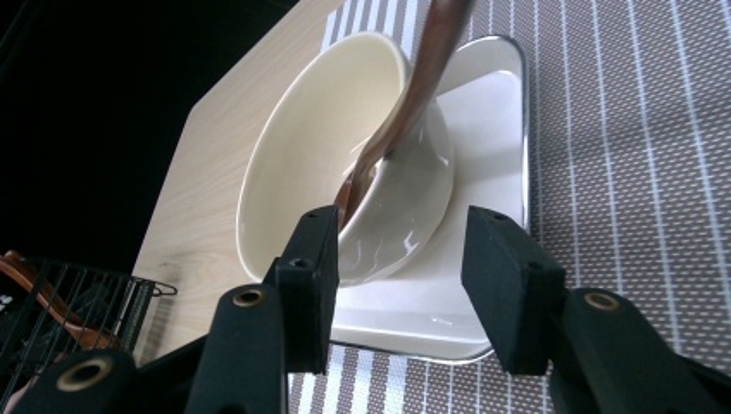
measured depth of the plate seen at (483,112): 7.4 inches
camera depth of the mat seen at (640,130): 5.3 inches
the surface at (140,140) vs the surface at (297,104) nearer: the surface at (297,104)
closer: the surface at (166,145) or the surface at (162,342): the surface at (162,342)
range to the surface at (540,349): 2.9 inches
distance from camera to the surface at (214,206): 17.9 inches
the surface at (226,314) camera distance: 2.5 inches
